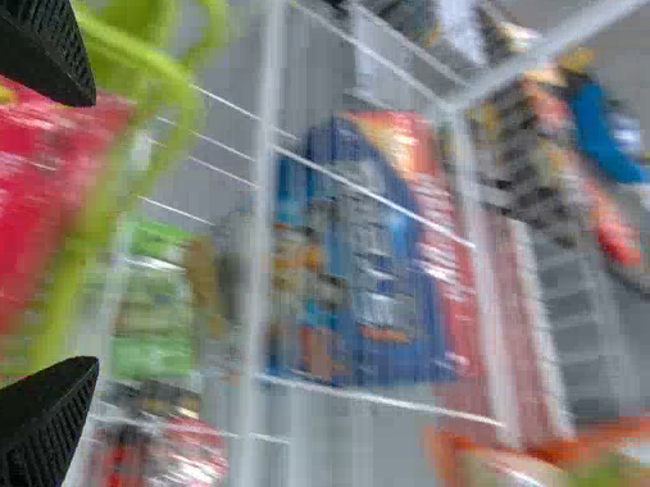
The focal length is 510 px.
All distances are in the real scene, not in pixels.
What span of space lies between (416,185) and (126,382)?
1.688ft

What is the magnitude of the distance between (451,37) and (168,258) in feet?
5.156

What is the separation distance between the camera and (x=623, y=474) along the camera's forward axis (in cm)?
29.8

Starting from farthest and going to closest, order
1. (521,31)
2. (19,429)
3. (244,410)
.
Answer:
(521,31) → (244,410) → (19,429)

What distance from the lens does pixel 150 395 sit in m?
0.729

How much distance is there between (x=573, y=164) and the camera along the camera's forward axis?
1.221 meters

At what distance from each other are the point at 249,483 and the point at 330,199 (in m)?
0.292

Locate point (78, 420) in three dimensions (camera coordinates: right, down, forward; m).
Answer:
(-0.065, 0.047, 0.130)

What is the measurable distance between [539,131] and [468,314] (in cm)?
92.0

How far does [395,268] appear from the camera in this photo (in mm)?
466

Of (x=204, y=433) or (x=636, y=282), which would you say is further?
(x=636, y=282)

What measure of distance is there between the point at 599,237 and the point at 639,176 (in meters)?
0.491

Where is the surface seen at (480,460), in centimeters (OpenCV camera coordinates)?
(10.0, 14.2, 33.7)

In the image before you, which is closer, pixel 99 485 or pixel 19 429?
pixel 19 429

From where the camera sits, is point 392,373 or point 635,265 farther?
point 635,265

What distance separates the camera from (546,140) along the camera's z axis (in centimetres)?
120.1

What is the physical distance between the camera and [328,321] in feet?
1.506

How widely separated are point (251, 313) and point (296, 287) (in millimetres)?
193

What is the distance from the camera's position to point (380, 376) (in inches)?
17.09

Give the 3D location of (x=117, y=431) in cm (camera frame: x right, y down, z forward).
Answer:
(-26.9, 24.4, 64.5)

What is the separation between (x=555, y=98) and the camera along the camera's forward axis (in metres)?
1.416

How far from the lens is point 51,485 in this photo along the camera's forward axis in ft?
0.381

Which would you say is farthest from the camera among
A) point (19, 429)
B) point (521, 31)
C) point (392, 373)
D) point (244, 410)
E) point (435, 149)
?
point (521, 31)
